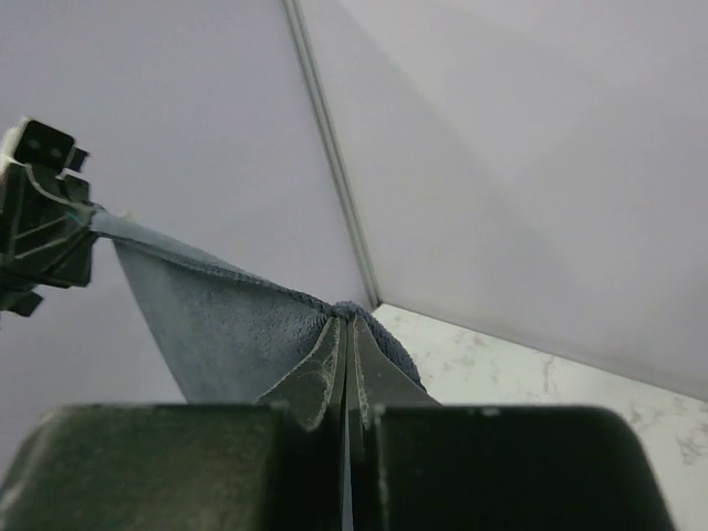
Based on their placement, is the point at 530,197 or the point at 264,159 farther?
the point at 264,159

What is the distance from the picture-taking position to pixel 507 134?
2.432 feet

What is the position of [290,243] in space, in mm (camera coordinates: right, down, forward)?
(-149, -55, 1046)

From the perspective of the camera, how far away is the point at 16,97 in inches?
25.37

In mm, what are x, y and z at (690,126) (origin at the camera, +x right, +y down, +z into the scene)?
(444, -183, 561)

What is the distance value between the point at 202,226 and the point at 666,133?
802 mm

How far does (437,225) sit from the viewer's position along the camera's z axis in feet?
3.15

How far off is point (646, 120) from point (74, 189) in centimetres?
69.7

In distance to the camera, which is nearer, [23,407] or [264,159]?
[23,407]

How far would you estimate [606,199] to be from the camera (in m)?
0.68

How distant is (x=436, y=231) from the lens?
0.97 meters

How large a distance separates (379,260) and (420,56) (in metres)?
0.54

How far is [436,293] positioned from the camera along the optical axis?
107.8cm

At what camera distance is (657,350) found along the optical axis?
0.74 m

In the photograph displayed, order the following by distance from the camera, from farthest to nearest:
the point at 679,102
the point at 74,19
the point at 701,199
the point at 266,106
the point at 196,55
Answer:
the point at 266,106 > the point at 196,55 > the point at 74,19 > the point at 701,199 > the point at 679,102

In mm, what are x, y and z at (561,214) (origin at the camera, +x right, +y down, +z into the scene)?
(363, -91, 746)

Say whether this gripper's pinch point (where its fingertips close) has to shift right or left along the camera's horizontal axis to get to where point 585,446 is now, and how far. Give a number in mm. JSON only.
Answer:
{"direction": "right", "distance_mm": 20}

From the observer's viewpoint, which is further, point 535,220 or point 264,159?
point 264,159

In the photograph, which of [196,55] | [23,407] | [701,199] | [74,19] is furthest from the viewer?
[196,55]

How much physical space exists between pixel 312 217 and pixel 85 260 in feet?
2.47

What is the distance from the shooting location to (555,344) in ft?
2.94

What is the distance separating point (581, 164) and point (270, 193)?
626mm

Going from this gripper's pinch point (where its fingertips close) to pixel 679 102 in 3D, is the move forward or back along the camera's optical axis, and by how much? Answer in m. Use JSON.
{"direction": "forward", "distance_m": 0.406}

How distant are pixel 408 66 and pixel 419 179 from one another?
0.749ft

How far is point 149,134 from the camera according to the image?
0.78 meters

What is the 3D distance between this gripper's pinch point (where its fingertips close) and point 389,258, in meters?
0.99

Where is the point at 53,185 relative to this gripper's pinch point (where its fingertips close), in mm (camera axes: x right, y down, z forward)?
(-250, -89, 212)
